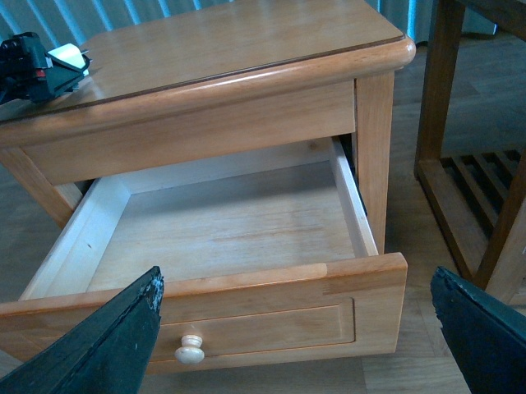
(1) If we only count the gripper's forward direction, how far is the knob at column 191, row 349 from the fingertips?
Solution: The knob at column 191, row 349: 9.8 centimetres.
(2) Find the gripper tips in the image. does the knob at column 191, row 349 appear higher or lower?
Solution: The knob at column 191, row 349 is lower in the image.
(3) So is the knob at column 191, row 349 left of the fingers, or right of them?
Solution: For the knob at column 191, row 349, it's left.
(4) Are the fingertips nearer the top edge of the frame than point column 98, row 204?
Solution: No.
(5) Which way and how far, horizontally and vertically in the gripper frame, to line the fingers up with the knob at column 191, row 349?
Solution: Shift 6.9 centimetres to the left and 17.5 centimetres down.
